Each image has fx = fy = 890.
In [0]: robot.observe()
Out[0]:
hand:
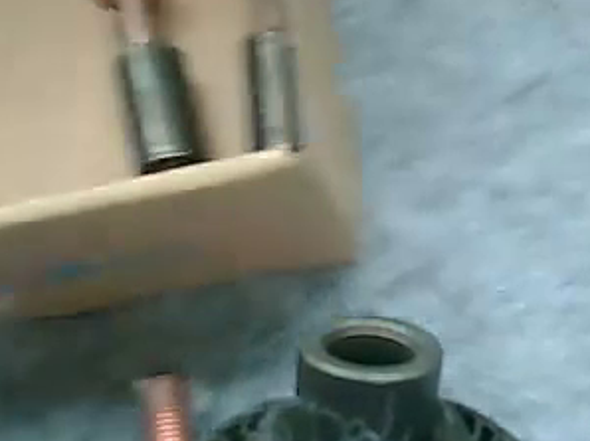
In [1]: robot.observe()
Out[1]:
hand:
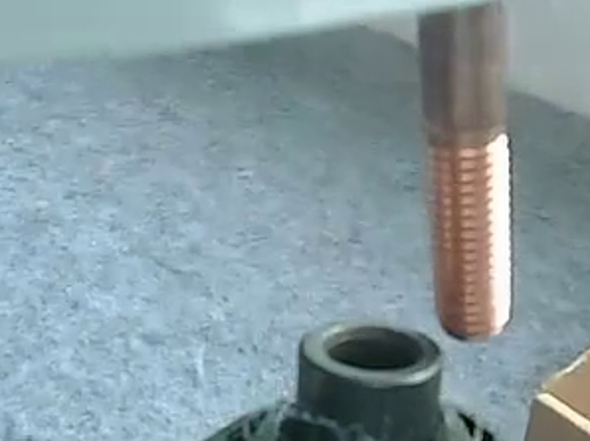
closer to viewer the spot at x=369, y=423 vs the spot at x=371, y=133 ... The spot at x=369, y=423.
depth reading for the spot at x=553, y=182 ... 19 inches.
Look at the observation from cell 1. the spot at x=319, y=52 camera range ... 25 inches.
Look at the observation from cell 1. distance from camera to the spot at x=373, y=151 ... 20 inches.
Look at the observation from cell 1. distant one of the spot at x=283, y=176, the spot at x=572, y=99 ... The spot at x=572, y=99.
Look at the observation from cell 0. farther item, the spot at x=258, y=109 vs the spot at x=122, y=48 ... The spot at x=122, y=48.
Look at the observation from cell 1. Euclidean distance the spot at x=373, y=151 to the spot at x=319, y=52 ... 6 inches.
